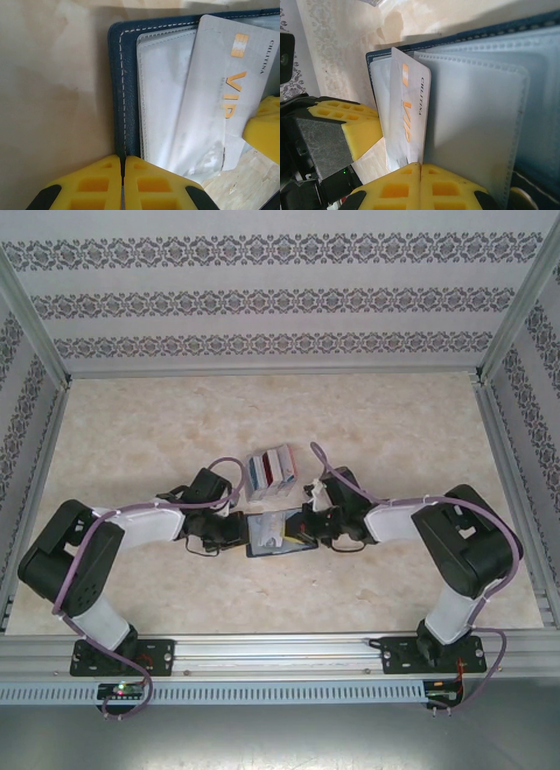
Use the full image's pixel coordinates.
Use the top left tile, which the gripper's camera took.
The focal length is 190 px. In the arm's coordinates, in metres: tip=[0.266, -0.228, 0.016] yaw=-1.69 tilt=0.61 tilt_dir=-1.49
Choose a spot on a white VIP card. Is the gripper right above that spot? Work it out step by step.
White VIP card: at (217, 100)
Spot straight below the gripper: (119, 162)
Error right in the picture ≈ 0.051 m
Error up in the picture ≈ 0.028 m
Picture right, in the arm's axes = (cos(yaw), sin(yaw)) = (cos(-1.69), sin(-1.69)) = (-0.119, -0.993)
Picture up, in the arm's axes = (-sin(yaw), cos(yaw)) = (0.993, -0.119)
Move = error right * picture right + error up * picture up = 0.051 * (-0.119, -0.993) + 0.028 * (0.993, -0.119) = (0.022, -0.054) m
New position = tip + move = (0.266, -0.228) + (0.022, -0.054) = (0.288, -0.282) m
Distance to move = sqrt(0.022^2 + (-0.054)^2) = 0.058 m
Lined up (within 0.02 m)? 0.058 >= 0.02, so no
